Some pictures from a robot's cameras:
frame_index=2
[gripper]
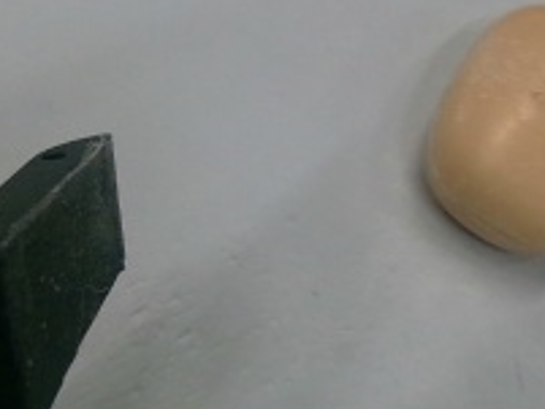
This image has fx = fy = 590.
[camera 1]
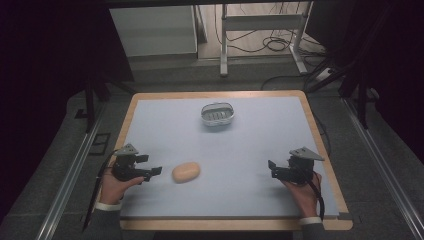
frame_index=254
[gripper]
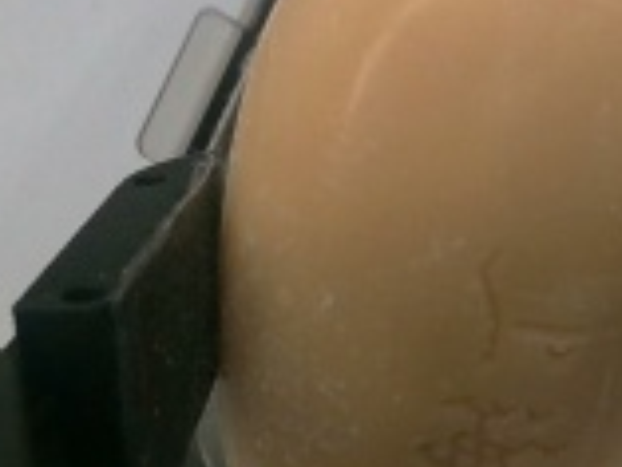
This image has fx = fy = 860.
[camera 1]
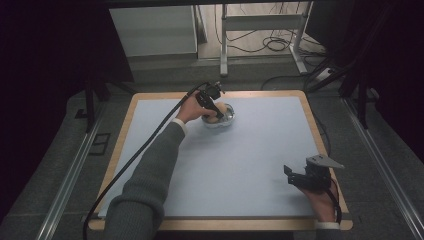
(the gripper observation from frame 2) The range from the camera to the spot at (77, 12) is 7.1 inches.
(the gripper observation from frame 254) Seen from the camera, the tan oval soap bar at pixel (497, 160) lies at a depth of 3.2 inches.
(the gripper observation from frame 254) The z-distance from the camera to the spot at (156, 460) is 3.3 inches.
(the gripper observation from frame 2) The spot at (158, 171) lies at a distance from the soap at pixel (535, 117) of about 4.1 inches.
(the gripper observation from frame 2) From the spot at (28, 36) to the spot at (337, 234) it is 4.2 inches.
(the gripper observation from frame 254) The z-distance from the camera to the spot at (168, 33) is 7.5 inches.
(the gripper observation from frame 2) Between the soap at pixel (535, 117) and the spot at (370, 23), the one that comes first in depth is the soap at pixel (535, 117).
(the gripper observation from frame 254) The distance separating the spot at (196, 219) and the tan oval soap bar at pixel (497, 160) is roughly 1.3 inches.
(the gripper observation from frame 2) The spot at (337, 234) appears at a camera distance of 6.3 inches.
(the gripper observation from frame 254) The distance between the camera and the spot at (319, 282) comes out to 3.4 inches.
